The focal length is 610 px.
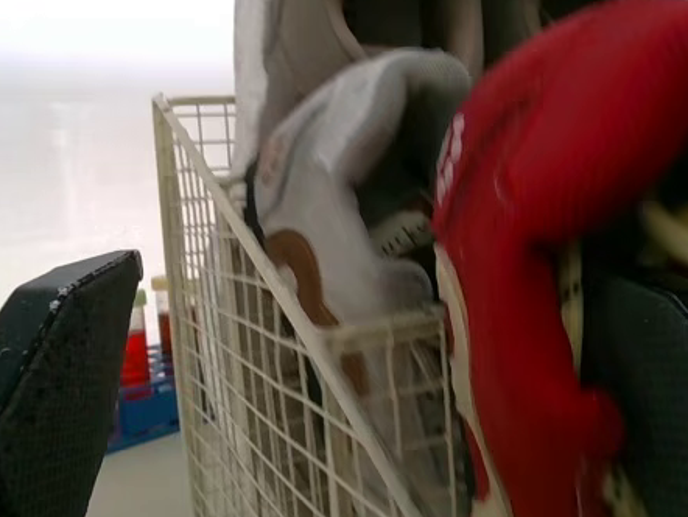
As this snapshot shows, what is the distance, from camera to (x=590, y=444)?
0.08 m

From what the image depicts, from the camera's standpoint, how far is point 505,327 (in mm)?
86

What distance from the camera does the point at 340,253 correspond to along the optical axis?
0.485ft

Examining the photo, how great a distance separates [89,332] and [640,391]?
0.07 meters

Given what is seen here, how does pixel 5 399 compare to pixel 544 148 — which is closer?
pixel 5 399

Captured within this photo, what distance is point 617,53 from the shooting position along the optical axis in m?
0.08

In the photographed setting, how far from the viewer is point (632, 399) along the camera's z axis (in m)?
0.08

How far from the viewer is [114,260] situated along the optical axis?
89 millimetres

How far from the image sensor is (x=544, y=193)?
81mm

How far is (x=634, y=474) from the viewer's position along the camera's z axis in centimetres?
8.3

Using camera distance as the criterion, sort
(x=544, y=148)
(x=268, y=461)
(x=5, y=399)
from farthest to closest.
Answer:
(x=268, y=461) > (x=544, y=148) > (x=5, y=399)

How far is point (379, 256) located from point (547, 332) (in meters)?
0.06

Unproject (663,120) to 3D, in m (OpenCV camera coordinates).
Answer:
(0.039, -0.017, 0.077)

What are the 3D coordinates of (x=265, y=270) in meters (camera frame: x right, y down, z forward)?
(-0.021, 0.003, 0.163)

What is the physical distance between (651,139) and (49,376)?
0.08 m

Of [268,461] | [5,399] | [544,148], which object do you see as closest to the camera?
[5,399]

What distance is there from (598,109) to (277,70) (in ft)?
0.52

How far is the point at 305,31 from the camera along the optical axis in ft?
0.67

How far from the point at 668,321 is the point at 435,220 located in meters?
0.04

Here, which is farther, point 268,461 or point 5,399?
point 268,461

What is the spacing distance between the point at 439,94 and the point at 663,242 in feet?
0.27

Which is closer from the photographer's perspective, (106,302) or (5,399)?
(5,399)

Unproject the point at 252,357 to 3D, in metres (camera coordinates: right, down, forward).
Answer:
(-0.030, 0.032, 0.202)
